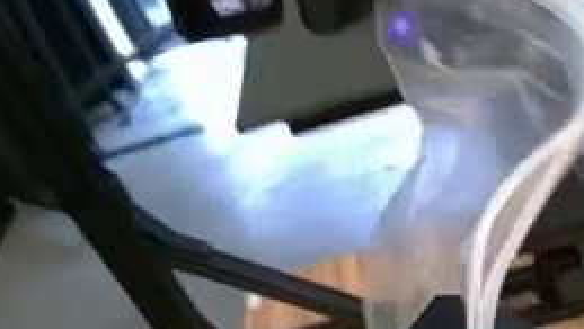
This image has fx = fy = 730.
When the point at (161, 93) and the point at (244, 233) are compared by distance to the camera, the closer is the point at (244, 233).
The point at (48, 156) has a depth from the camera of 0.58 m.
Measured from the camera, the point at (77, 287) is 2.35 m away.
